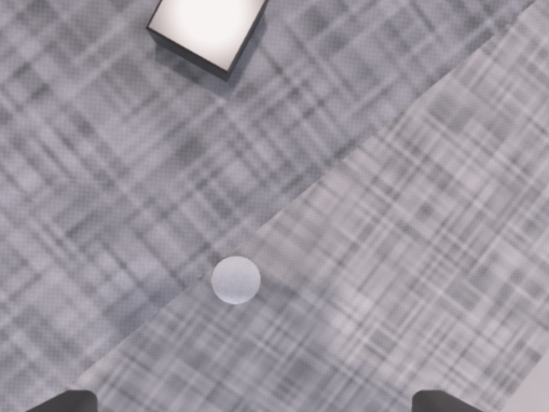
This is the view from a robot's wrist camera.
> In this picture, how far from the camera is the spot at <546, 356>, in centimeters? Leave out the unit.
57.6
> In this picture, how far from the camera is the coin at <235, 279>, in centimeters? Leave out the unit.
20.7
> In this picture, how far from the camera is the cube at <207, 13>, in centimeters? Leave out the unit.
16.6
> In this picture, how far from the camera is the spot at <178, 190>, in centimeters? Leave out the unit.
20.2
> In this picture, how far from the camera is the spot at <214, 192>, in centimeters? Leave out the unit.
20.3
